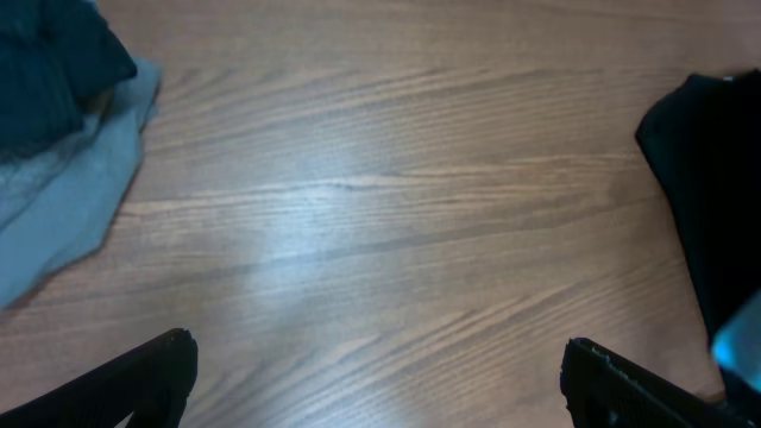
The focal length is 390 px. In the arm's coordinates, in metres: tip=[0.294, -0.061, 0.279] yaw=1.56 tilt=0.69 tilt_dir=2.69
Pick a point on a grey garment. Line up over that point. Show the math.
Grey garment: pixel (54, 230)
Going straight down, the gripper lands at: (279, 294)
Error right in the picture: about -0.163 m
Error up in the picture: about 0.048 m
Picture right, in the arm's axes = (cos(yaw), sin(yaw)) = (cos(1.56), sin(1.56)) = (0.011, 1.000)
Picture up, in the arm's axes = (-sin(yaw), cos(yaw)) = (-1.000, 0.011)
Move = error right * picture right + error up * picture up = -0.163 * (0.011, 1.000) + 0.048 * (-1.000, 0.011) = (-0.050, -0.162) m
New position = tip + move = (0.294, -0.061) + (-0.050, -0.162) = (0.244, -0.223) m
Distance to move = sqrt((-0.050)^2 + (-0.162)^2) = 0.170 m
Lined up before moving (within 0.02 m)? 0.170 >= 0.02, so no
